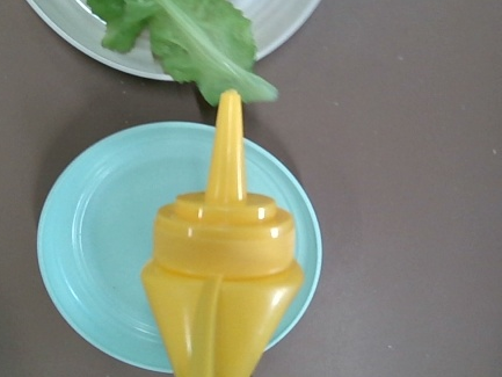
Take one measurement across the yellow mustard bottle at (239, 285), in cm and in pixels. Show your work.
Actual size ≈ 4.2 cm
Endpoints: (144, 285), (300, 285)
Apparent size = 300 - 144 = 156 px
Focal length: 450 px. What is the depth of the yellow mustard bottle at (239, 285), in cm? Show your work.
Depth = focal length · actual size / apparent size = 450 · 4.2 / 156 = 12.1 cm
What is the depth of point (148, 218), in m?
0.326
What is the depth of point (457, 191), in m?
0.338
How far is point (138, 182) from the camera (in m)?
0.313
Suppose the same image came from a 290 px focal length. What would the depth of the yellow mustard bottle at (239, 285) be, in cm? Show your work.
Depth = focal length · actual size / apparent size = 290 · 4.2 / 156 = 7.8 cm
